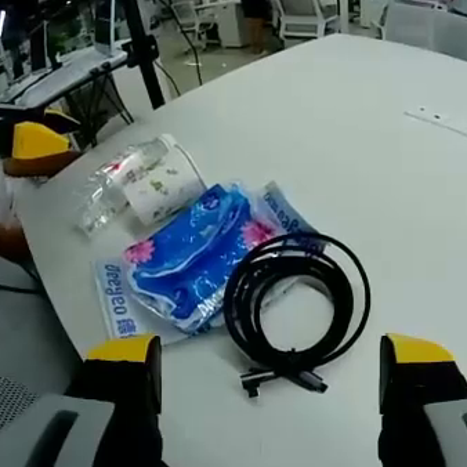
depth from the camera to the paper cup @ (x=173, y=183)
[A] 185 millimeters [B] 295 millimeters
B
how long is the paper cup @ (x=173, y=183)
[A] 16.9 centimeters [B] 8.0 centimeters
B
